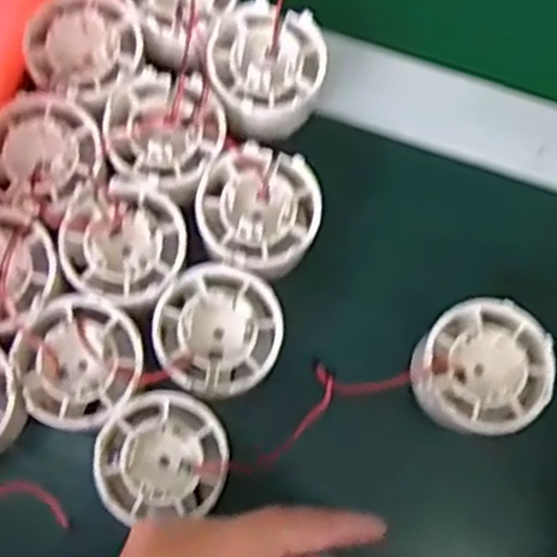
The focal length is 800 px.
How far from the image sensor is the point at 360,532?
0.899ft

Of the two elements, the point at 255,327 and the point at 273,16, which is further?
the point at 273,16

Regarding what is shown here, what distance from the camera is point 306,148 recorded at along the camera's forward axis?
390 millimetres

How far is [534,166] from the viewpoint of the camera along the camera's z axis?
0.400 meters

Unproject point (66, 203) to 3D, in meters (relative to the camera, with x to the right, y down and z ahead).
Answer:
(-0.090, -0.032, 0.337)

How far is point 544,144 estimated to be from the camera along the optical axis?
1.323ft

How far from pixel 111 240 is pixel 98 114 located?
5.5 centimetres

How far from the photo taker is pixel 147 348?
325 mm

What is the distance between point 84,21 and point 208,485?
0.695 feet

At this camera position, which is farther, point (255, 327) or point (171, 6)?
point (171, 6)

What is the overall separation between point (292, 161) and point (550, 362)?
0.441 feet

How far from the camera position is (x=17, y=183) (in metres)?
0.342

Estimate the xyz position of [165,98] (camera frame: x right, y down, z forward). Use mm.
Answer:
(-50, -79, 355)

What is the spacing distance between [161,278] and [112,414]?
59 millimetres

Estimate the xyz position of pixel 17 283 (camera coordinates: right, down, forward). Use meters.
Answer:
(-0.107, 0.002, 0.325)

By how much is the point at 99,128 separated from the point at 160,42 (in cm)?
4.9

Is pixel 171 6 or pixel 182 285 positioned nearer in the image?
pixel 182 285

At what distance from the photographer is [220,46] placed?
35.8 centimetres

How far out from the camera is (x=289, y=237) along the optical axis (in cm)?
34.3

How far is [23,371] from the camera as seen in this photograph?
320 mm

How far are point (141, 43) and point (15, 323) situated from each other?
0.136 m
